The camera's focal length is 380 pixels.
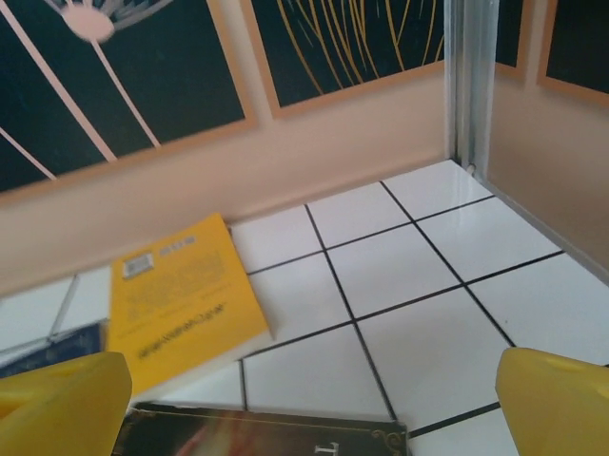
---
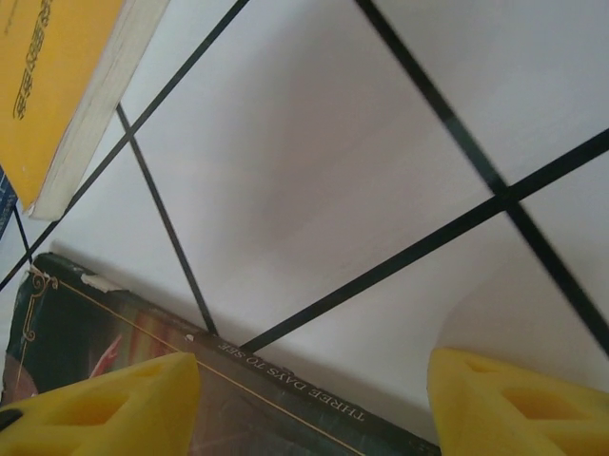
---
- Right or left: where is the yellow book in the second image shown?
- Left
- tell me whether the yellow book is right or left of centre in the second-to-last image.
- Left
